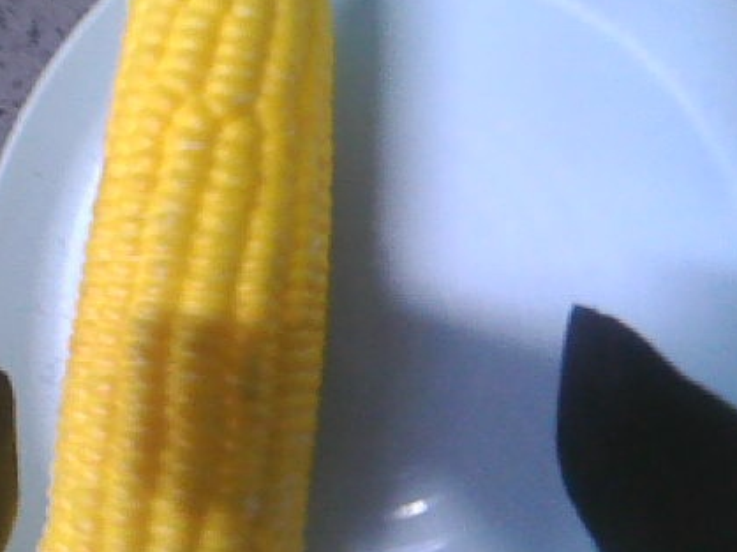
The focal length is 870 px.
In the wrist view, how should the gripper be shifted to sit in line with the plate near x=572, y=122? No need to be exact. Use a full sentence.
Centering the claw on the plate means moving it 5 cm right and 2 cm up.
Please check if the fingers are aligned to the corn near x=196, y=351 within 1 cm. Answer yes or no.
No
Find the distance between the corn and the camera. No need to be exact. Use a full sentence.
Along the camera's viewing axis, the corn is 15 cm out.
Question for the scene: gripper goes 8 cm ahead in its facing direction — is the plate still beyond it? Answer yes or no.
No
